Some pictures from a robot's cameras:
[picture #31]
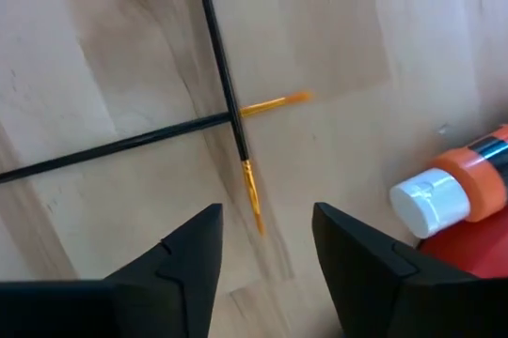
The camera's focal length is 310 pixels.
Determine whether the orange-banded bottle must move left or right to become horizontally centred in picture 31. left
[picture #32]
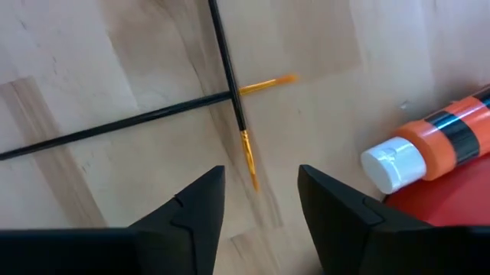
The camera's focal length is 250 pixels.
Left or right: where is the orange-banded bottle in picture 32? right
